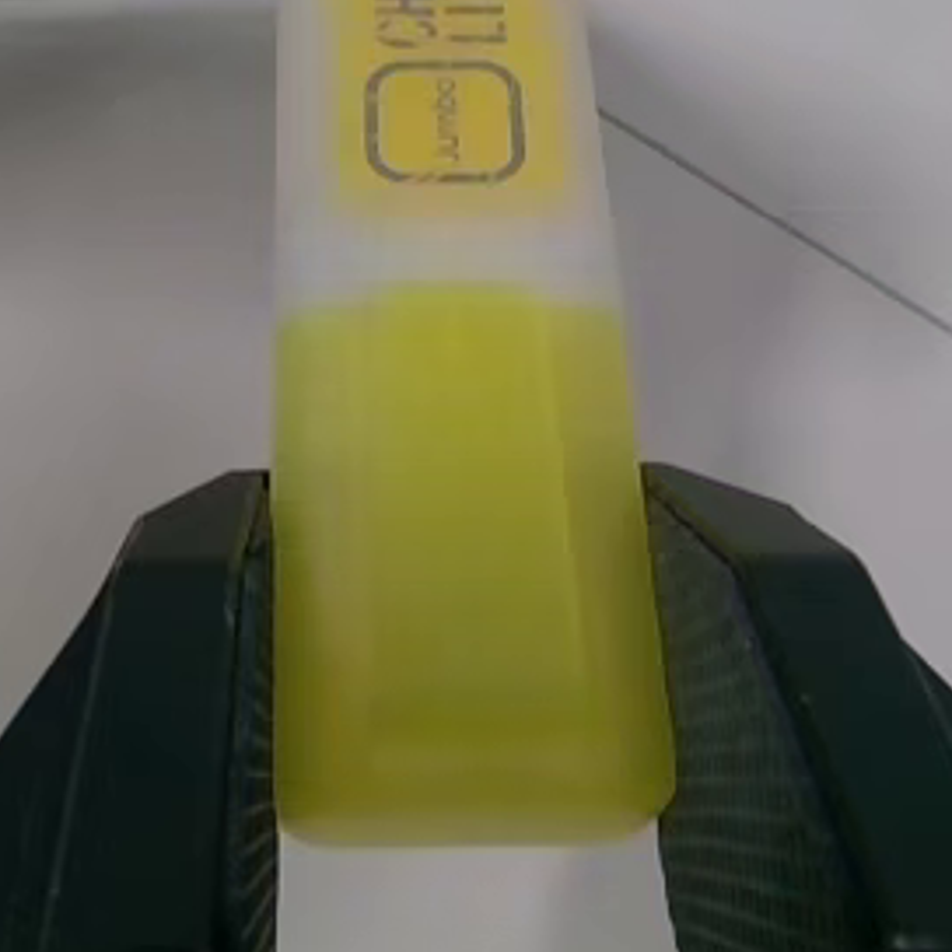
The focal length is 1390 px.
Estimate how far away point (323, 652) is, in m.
0.088
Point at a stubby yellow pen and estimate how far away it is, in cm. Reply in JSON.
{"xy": [467, 621], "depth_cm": 8.8}
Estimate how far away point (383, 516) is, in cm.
9.2
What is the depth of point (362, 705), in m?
0.086
